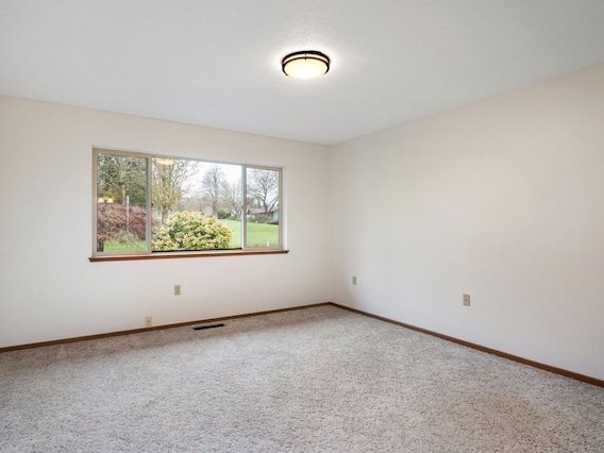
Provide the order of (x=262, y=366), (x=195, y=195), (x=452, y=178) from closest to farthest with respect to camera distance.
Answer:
(x=262, y=366) < (x=452, y=178) < (x=195, y=195)

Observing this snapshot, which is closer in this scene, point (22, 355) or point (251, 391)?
point (251, 391)

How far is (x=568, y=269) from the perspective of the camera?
107 inches

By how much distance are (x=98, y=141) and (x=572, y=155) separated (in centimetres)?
426

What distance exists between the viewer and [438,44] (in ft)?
7.42

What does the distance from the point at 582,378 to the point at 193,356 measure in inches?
122

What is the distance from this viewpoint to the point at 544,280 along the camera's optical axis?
2.85 meters

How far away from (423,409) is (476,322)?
148cm

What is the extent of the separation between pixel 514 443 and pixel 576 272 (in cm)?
153

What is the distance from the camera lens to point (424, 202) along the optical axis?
378 cm

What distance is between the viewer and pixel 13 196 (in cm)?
300

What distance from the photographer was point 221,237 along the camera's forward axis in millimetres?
4342

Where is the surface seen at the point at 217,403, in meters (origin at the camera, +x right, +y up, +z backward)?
(-0.55, -1.16, -2.17)

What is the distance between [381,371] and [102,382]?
6.96 ft

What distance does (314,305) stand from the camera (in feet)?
16.2

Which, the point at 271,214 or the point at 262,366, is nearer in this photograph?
the point at 262,366

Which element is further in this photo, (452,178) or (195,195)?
(195,195)

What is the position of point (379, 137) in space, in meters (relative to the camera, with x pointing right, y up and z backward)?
(0.98, 1.13, -4.34)

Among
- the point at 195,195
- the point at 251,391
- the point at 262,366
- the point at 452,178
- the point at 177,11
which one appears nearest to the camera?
the point at 177,11

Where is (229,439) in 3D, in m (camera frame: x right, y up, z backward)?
(-0.40, -1.15, -1.80)

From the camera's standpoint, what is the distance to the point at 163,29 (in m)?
2.03

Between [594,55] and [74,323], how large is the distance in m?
4.90

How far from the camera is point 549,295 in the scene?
283 centimetres
